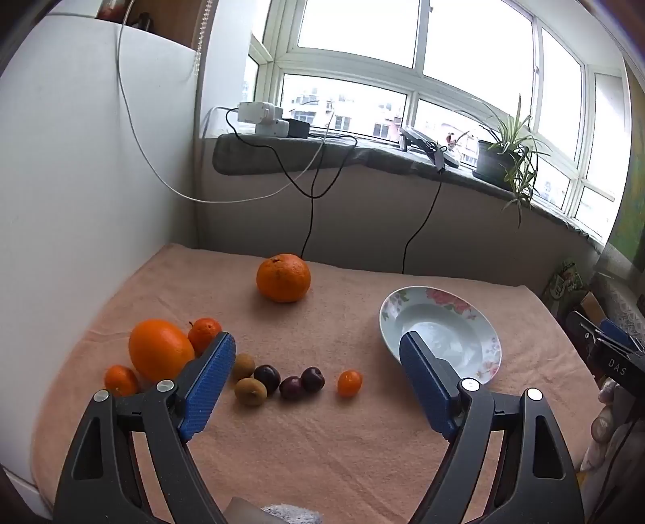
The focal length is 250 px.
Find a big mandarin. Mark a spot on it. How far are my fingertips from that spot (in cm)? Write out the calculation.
Where the fingertips would meet: at (317, 332), depth ≈ 13.1 cm
Big mandarin: at (283, 279), depth ≈ 31.0 cm
Ahead = object depth - fingertip depth = 31.0 - 13.1 = 17.9 cm
Right of the fingertips ≈ -4.4 cm
Down from the fingertips ≈ -2.1 cm
Straight-line distance = √(ahead² + right² + down²) = √(17.9² + (-4.4)² + (-2.1)²) = 18.6 cm
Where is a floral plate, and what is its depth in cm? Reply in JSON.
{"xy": [455, 331], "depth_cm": 31.0}
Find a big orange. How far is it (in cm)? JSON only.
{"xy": [160, 350], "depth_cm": 18.3}
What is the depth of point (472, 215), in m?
0.516
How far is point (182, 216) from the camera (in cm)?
46.6
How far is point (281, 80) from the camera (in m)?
0.951
